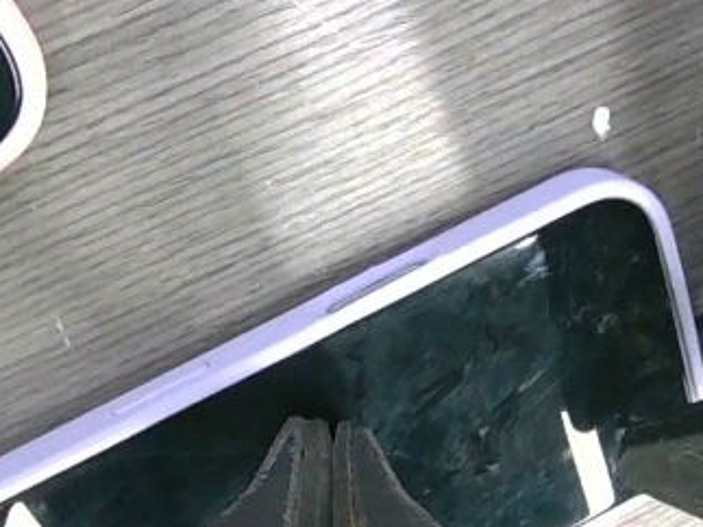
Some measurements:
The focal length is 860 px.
Prompt: How far does the surface at [1, 227] lie from the point of view of this shot, in centimeters? Round it.
Response: 13

Prompt: the depth at the surface at [247, 55], in centimeters? Round it.
Response: 14

Prompt: What depth does the camera see the surface at [249, 271] at, in centimeters? Round it.
Response: 15

